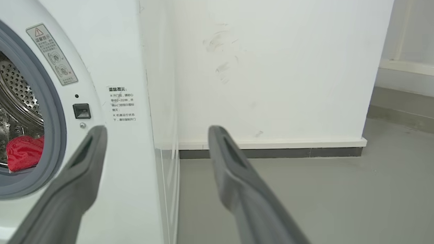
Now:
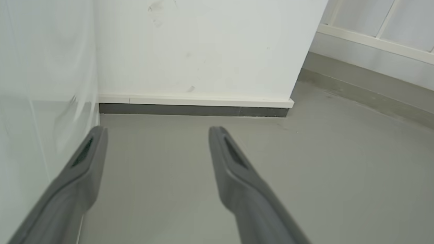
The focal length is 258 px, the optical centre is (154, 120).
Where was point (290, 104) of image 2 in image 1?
[363, 142]
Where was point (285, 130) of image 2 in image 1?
[360, 168]
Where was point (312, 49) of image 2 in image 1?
[380, 85]
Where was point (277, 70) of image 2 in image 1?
[343, 111]
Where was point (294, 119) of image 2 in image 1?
[370, 157]
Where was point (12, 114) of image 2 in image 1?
[158, 161]
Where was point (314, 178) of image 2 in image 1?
[397, 216]
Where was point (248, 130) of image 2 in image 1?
[321, 170]
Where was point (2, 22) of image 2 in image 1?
[155, 110]
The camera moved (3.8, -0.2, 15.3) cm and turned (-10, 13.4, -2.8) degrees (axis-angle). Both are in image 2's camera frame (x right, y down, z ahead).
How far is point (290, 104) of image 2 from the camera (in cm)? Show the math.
In image 1: (363, 142)
Lens distortion: too large to triangulate
Depth ≈ 93.0 cm
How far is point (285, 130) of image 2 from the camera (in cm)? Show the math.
In image 1: (360, 168)
Lens distortion: too large to triangulate
Depth ≈ 91.1 cm
